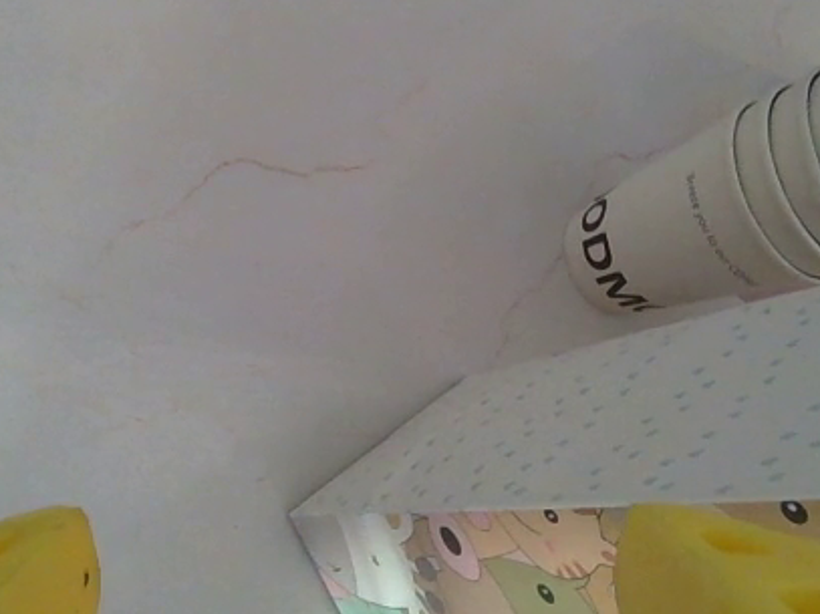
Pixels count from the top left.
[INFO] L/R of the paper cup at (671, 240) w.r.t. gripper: right
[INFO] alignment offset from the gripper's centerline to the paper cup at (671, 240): right: 145 millimetres; down: 79 millimetres
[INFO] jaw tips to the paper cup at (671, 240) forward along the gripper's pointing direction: 257 millimetres
